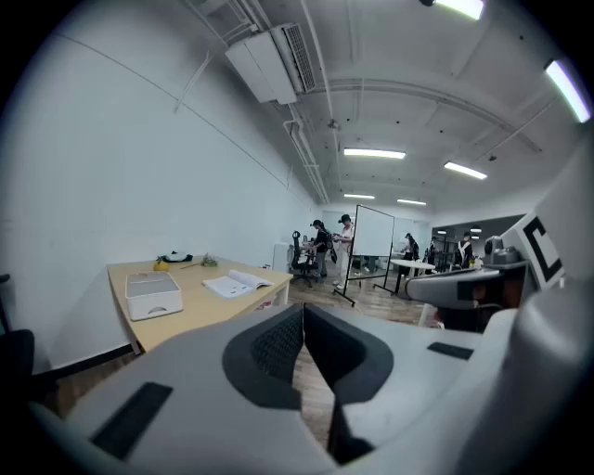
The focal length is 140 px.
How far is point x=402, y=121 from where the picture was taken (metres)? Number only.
2.07

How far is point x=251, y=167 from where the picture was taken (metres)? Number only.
1.95

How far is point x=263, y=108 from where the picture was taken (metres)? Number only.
1.85

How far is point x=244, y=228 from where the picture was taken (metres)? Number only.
1.98

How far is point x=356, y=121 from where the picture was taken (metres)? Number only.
2.45

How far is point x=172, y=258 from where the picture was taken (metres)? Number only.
0.90

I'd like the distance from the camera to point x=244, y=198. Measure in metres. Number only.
1.90

